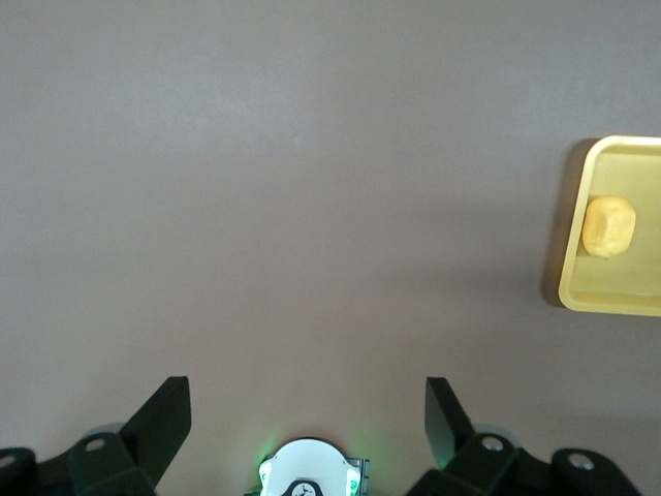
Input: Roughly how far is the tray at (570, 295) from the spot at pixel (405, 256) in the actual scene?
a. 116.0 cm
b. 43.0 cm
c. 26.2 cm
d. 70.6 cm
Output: c.
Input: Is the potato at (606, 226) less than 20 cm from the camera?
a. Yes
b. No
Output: b.
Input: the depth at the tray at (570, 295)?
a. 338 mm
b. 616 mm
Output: b.
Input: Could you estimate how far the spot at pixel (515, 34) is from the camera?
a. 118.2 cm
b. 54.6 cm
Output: b.
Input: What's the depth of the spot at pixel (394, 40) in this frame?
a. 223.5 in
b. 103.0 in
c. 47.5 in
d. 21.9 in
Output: d.
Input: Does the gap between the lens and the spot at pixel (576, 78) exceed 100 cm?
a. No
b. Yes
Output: a.
